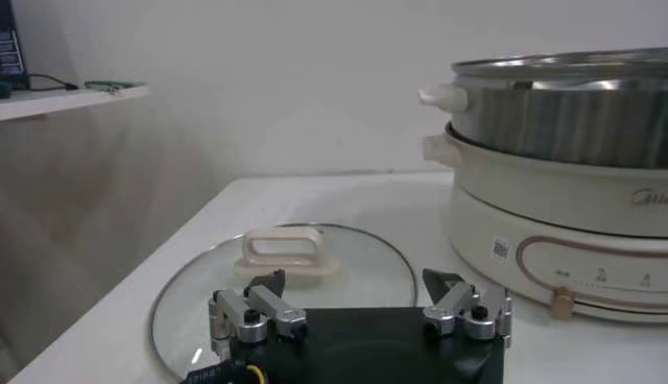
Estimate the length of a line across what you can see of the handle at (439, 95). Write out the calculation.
Actual size ~ 5.4 cm
Edge pixels: (420, 89), (468, 104)
Apparent size = sqrt((468 - 420)**2 + (104 - 89)**2) = 50 px
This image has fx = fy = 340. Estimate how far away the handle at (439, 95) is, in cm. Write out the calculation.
Depth = focal length * actual size / apparent size = 340 * 5.4 / 50 = 36.7 cm
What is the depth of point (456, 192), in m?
0.395
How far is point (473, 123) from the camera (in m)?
0.335
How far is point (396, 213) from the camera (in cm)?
54.9
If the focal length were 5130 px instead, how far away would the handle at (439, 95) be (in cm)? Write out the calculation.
Depth = focal length * actual size / apparent size = 5130 * 5.4 / 50 = 554.0 cm
